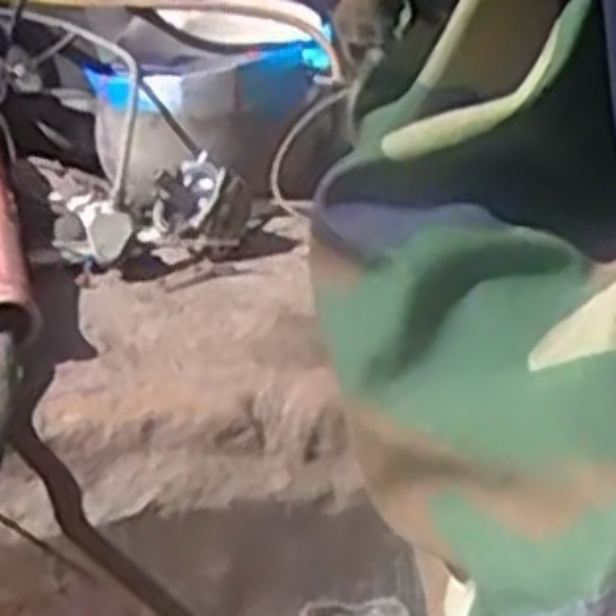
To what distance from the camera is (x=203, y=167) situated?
931 mm

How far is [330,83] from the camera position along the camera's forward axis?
106.3 centimetres

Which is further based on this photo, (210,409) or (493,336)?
(210,409)

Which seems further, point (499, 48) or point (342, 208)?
point (342, 208)

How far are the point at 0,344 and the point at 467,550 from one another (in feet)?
1.454

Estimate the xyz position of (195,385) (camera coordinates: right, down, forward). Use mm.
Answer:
(-65, 44, 761)

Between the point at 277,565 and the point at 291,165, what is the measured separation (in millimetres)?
347

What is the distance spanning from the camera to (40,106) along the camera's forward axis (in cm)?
105.4

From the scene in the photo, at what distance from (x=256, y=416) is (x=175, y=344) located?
0.079 m

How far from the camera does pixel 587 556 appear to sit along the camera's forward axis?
1.078 feet

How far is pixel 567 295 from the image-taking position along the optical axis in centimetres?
37.4

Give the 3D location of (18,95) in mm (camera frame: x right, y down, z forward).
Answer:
(-232, -171, 1045)

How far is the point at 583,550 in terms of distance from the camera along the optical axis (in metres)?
0.330

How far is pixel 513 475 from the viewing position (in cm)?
35.5

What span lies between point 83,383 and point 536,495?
1.470 feet

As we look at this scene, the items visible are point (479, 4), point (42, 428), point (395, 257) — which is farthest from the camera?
point (42, 428)

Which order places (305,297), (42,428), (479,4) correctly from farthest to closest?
1. (305,297)
2. (42,428)
3. (479,4)

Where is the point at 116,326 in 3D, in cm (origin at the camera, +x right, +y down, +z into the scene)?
(-11.8, 1.1, 80.9)

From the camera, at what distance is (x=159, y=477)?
28.37 inches

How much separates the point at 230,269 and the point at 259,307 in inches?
2.88

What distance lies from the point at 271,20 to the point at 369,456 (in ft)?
2.657

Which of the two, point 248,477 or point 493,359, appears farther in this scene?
point 248,477

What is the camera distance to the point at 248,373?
774mm
